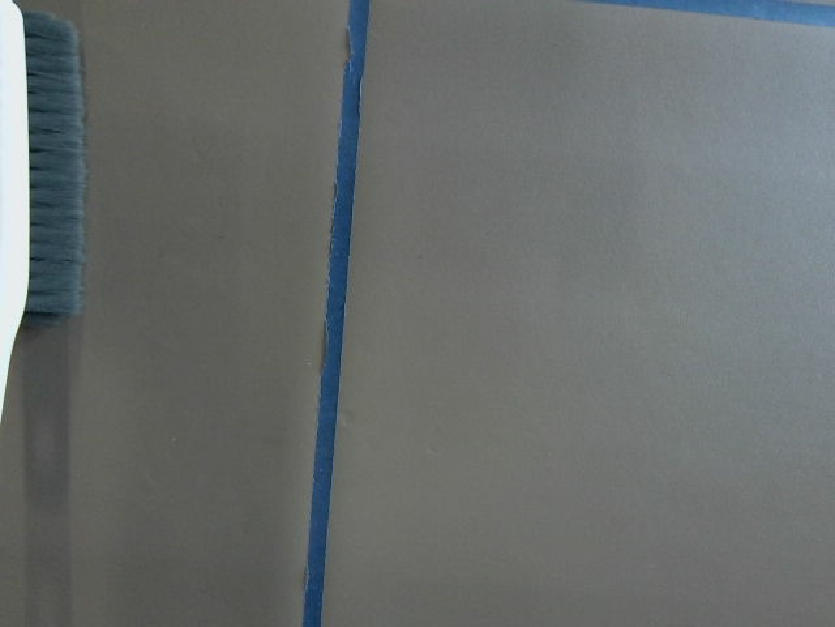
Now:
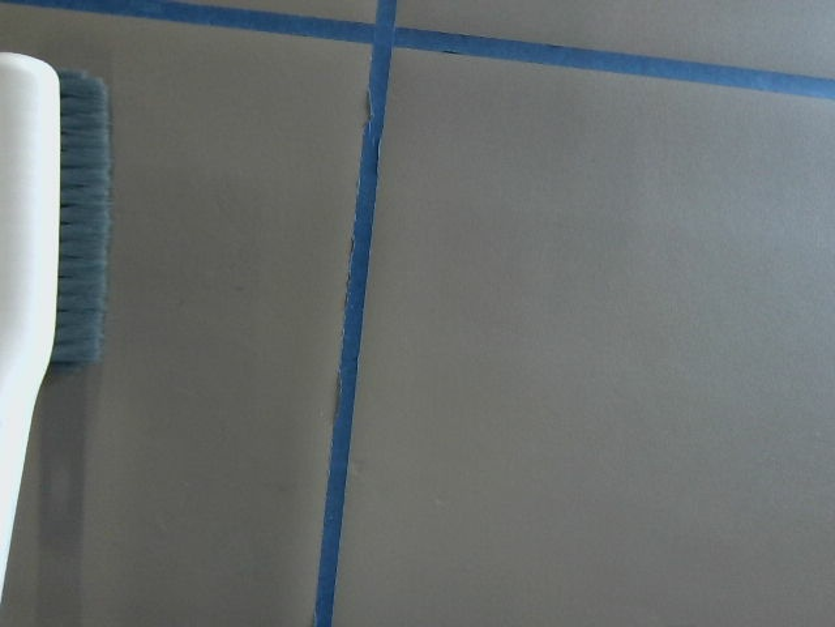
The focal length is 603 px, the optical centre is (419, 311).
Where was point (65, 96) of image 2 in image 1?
[32, 36]
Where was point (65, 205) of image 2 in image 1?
[37, 150]
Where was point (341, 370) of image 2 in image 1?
[327, 319]
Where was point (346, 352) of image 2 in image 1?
[331, 300]
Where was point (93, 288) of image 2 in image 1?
[70, 238]
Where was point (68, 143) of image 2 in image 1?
[37, 85]
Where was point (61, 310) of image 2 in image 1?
[37, 258]
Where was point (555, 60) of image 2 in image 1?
out of view
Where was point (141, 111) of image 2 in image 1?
[114, 54]
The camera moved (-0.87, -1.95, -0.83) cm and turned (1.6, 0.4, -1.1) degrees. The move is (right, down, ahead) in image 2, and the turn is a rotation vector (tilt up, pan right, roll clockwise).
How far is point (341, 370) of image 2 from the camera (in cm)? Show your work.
In image 1: (327, 319)
Lens distortion: small
Corrected for the turn = (327, 319) rotated by (-1.6, -0.4, 1.1) degrees = (322, 334)
Parallax in y = 334 - 370 = -36 px
Pixels from centre = 334 - 311 = 23 px
Depth = (focal length * move down - pixels from centre * move ahead) / parallax = (603 * (-1.95) - 23 * (-0.83)) / (-36) = (-1175.85 - (-19.09)) / (-36) = -1156.76 / (-36) = 32.1 cm
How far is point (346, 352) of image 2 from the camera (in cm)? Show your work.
In image 1: (331, 300)
Lens distortion: small
Corrected for the turn = (331, 300) rotated by (-1.6, -0.4, 1.1) degrees = (327, 315)
Parallax in y = 315 - 352 = -37 px
Pixels from centre = 315 - 311 = 4 px
Depth = (focal length * move down - pixels from centre * move ahead) / parallax = (603 * (-1.95) - 4 * (-0.83)) / (-37) = (-1175.85 - (-3.32)) / (-37) = -1172.53 / (-37) = 31.7 cm
